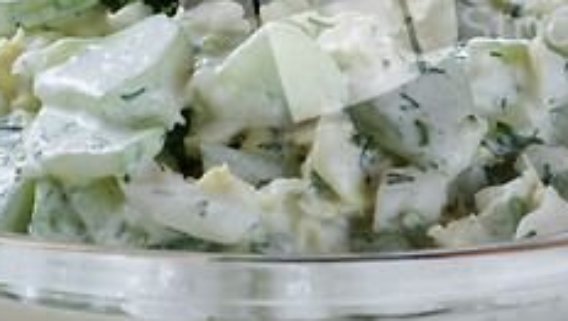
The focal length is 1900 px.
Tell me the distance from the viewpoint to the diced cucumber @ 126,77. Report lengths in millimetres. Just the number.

325

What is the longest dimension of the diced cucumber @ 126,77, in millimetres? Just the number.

28

